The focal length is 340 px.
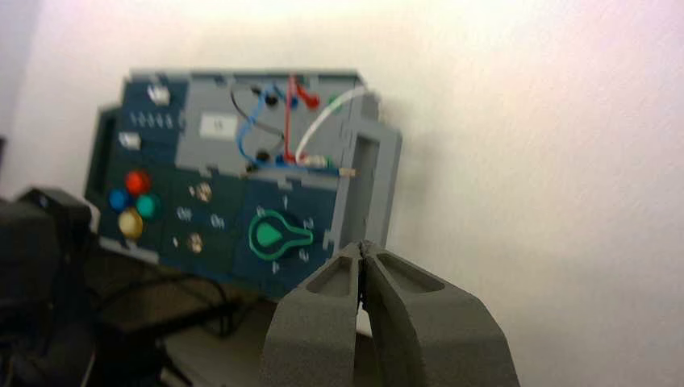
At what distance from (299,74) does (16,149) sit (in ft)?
2.095

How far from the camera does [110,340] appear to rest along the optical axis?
40.2cm

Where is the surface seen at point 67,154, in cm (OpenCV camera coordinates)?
(-47.0, -6.4, 58.5)

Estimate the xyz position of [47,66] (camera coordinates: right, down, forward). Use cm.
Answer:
(-54.6, -23.3, 63.4)

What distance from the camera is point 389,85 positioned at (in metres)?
0.394

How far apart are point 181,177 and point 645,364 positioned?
469 millimetres

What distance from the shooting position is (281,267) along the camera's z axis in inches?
12.56

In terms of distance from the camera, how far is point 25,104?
64.4cm

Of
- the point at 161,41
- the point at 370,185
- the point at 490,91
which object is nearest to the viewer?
the point at 370,185

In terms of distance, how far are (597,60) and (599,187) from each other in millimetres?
123

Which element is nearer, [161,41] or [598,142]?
[598,142]

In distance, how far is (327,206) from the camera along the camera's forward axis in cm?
30.8

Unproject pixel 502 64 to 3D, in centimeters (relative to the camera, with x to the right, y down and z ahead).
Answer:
(16.9, -13.2, 35.5)

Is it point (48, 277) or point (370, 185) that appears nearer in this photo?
point (370, 185)

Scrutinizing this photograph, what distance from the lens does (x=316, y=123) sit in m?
0.317

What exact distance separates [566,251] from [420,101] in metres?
0.207

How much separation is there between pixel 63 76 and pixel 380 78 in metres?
0.591

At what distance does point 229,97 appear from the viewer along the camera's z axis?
36.6 centimetres

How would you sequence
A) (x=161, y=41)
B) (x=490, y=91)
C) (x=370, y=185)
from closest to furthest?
(x=370, y=185), (x=490, y=91), (x=161, y=41)

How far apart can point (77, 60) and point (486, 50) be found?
67.5cm

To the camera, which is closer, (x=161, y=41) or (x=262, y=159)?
(x=262, y=159)

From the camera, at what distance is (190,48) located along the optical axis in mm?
511

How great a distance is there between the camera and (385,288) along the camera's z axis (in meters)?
0.098
